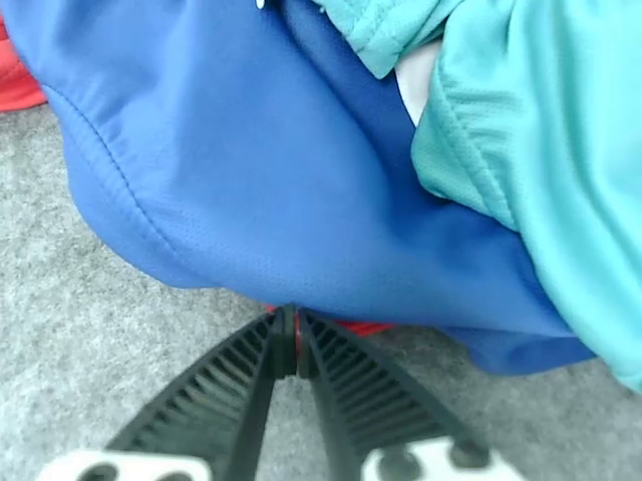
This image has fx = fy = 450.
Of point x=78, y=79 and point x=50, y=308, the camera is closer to point x=78, y=79.
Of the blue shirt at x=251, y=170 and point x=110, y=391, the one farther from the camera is point x=110, y=391.
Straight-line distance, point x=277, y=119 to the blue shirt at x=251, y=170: 1.6 centimetres.
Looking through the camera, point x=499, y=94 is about 12.1 centimetres away.
